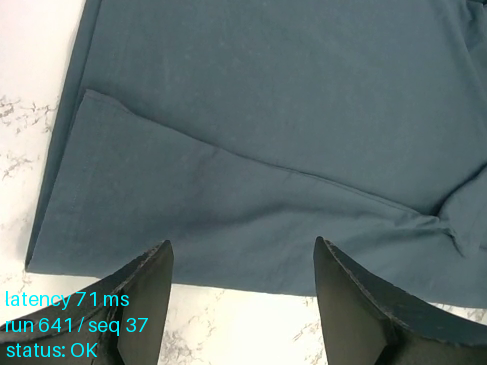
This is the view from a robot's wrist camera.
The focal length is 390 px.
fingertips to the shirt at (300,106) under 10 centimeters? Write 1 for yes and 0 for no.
0

